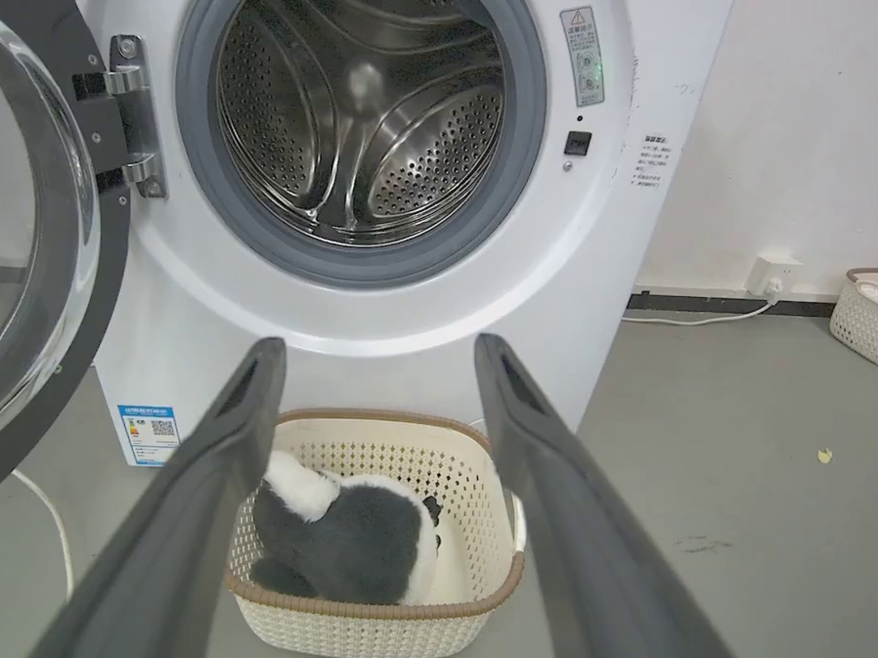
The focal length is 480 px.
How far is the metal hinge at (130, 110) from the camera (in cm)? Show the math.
Actual size ≈ 14.0 cm
Opposite edges: (119, 36), (144, 197)
Apparent size = √((144 − 119)² + (197 − 36)²) = 163 px
Distance from the camera = focal length × actual size / apparent size = 480 × 14.0 / 163 = 41.2 cm
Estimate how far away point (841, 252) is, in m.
1.097
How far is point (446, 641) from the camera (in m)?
0.456
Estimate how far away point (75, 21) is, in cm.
33.8
